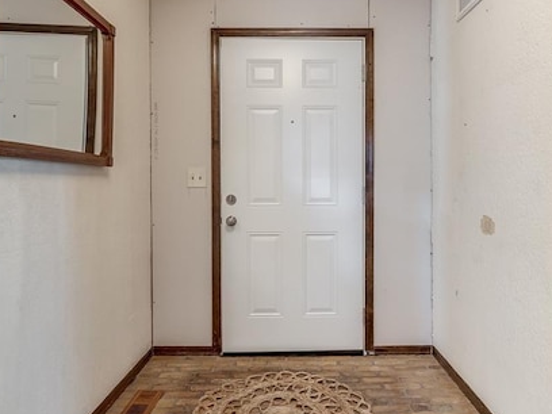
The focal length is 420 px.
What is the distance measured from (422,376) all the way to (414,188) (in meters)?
1.09

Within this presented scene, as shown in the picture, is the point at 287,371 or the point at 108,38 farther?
the point at 287,371

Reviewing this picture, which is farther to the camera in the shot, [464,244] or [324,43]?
[324,43]

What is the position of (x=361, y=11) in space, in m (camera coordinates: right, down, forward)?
(0.53, -1.21, 2.57)

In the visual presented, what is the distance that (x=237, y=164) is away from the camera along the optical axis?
2642mm

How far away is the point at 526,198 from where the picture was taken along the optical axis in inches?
60.5

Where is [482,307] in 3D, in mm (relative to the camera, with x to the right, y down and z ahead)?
(959, 467, 1949)

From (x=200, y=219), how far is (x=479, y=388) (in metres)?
1.76

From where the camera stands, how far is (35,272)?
4.95ft

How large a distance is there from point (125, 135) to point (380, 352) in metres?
1.98

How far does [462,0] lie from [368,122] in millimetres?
810

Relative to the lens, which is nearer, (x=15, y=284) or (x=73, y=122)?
(x=15, y=284)

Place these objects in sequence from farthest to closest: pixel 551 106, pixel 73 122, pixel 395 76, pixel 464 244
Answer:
pixel 395 76 > pixel 464 244 > pixel 73 122 > pixel 551 106

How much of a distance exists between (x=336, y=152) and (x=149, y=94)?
120 cm

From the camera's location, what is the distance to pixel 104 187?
79.7 inches

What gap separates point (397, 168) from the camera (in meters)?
2.61

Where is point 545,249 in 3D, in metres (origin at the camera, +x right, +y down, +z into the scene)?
(0.93, 0.15, 1.44)

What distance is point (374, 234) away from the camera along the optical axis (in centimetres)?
263

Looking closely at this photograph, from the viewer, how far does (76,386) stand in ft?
5.88

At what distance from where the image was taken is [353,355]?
2654 mm

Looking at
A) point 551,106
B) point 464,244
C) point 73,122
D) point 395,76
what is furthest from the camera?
point 395,76

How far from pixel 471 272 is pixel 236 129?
5.12 ft

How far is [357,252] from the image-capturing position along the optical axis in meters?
2.66
